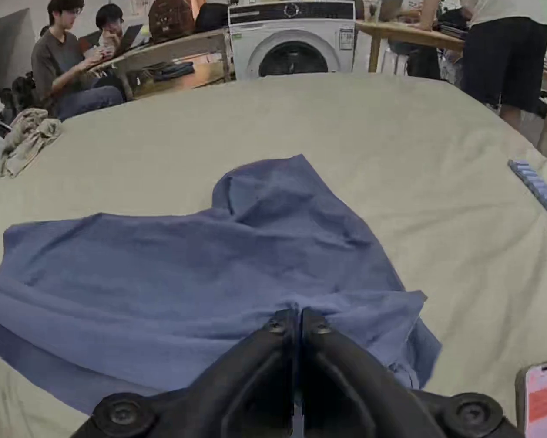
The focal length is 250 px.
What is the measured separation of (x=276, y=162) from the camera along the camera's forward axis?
1.059 feet

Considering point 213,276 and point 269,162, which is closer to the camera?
point 213,276

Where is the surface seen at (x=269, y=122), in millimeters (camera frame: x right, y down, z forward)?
(-11, -198, 486)

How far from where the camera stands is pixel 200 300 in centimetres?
23.3

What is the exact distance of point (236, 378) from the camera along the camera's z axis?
0.064m

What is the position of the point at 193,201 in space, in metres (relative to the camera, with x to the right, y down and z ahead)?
(-0.114, -0.024, 0.340)

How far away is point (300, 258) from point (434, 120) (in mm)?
477

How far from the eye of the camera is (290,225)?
10.56 inches

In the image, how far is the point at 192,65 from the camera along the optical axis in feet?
5.333

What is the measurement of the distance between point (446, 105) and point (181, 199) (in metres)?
0.694

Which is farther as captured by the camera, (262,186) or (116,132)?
(116,132)

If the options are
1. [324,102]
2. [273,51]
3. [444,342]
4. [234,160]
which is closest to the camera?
[444,342]

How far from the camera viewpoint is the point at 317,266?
0.240 m

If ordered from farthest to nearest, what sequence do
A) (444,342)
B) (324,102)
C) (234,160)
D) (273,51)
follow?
(273,51) > (324,102) > (234,160) > (444,342)

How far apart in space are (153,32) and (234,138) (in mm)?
1095

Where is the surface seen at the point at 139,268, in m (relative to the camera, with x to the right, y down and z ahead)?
(-0.156, 0.059, 0.260)

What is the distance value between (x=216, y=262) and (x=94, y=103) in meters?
1.515

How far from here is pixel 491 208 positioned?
0.270 meters

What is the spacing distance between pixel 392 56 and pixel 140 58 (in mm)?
1911

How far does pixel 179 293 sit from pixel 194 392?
0.646ft

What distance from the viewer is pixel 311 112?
503mm

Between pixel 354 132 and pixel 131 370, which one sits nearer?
pixel 131 370

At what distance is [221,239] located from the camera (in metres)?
0.257
